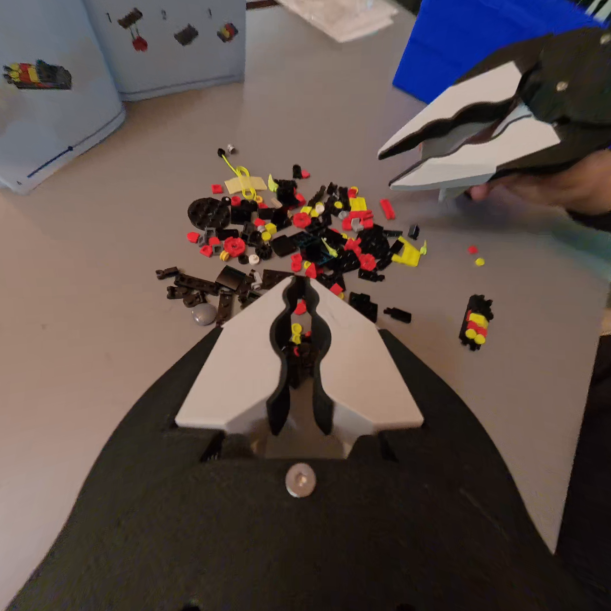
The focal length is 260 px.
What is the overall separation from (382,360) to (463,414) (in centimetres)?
2.5

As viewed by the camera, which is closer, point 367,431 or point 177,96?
point 367,431

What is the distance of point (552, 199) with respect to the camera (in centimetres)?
22.4

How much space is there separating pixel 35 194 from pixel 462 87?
0.307m

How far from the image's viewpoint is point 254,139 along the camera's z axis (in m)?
0.256

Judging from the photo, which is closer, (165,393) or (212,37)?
(165,393)

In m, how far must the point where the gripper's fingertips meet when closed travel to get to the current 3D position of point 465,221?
0.230

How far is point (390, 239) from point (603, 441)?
8.64 inches

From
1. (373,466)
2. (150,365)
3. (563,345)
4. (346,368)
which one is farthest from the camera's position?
(563,345)

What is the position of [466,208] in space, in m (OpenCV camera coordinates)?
(0.182, -0.109, 0.289)

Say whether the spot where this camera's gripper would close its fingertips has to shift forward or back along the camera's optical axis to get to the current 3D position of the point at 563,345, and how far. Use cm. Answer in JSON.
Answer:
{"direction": "forward", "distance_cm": 8.6}

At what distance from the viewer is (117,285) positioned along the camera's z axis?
0.554ft

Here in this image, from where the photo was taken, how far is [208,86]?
0.271 m

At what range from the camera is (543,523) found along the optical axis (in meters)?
0.170

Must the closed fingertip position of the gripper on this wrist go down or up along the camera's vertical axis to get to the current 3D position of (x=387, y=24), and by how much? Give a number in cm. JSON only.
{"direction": "up", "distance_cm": 47.4}

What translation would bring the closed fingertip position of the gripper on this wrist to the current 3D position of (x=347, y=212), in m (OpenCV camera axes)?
(0.040, -0.074, 0.090)

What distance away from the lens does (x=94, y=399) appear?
0.142 m

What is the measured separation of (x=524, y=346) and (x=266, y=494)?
270mm

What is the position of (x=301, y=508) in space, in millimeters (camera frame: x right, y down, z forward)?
(-1, 37, 46)

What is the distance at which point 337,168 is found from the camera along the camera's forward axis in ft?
0.877

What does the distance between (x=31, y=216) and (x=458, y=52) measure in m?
0.462

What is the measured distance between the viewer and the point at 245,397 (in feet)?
0.231

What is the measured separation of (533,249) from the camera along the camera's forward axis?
287 mm

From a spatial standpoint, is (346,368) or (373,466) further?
(346,368)

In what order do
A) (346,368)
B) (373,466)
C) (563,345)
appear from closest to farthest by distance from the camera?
(373,466)
(346,368)
(563,345)

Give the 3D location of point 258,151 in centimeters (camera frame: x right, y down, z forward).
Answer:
(-4.6, -15.1, 25.0)

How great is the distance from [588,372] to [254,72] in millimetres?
465
